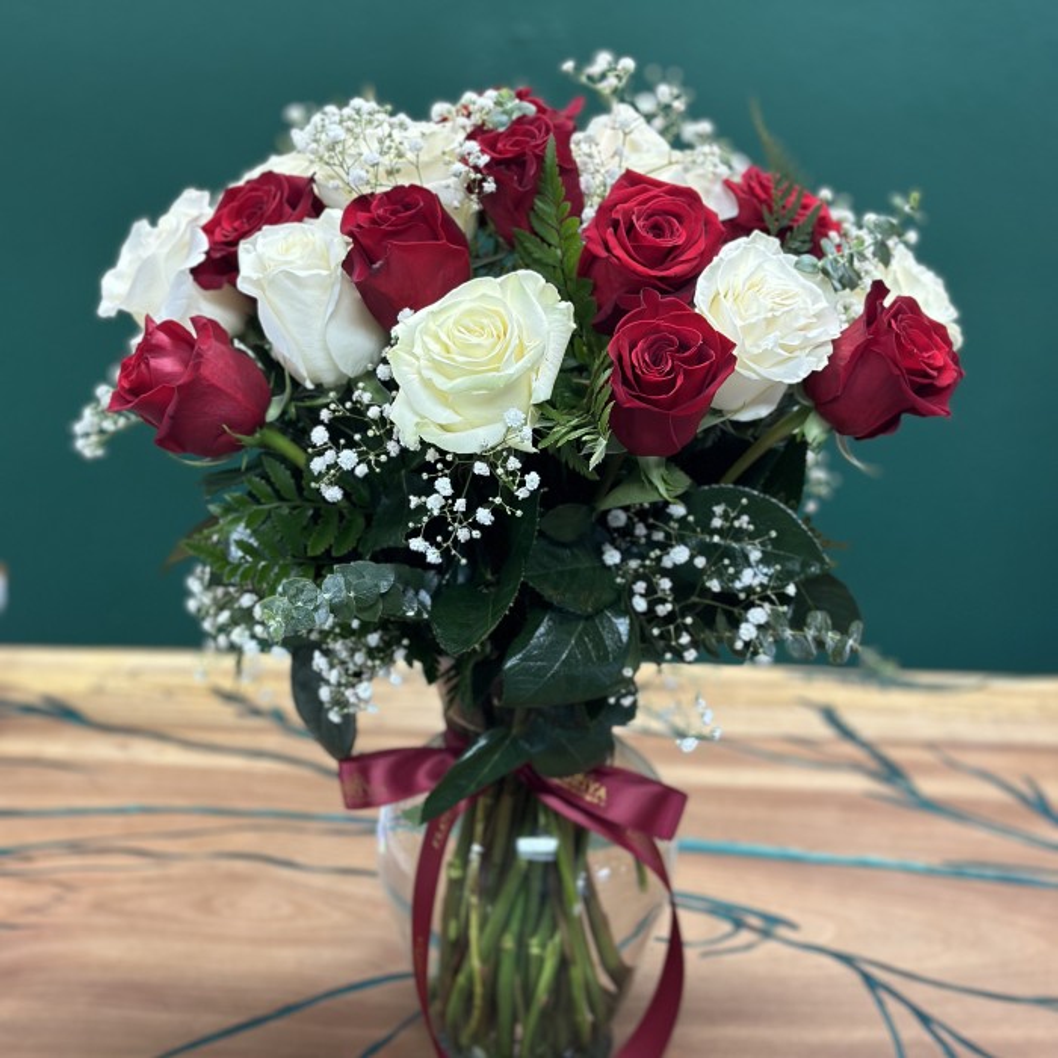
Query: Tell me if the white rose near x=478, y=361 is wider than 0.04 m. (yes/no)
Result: yes
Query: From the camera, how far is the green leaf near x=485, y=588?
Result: Looking through the camera, the green leaf near x=485, y=588 is about 0.64 m away.
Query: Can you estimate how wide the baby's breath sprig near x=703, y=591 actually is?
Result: A grasp on the baby's breath sprig near x=703, y=591 requires a jaw opening of about 0.06 m.
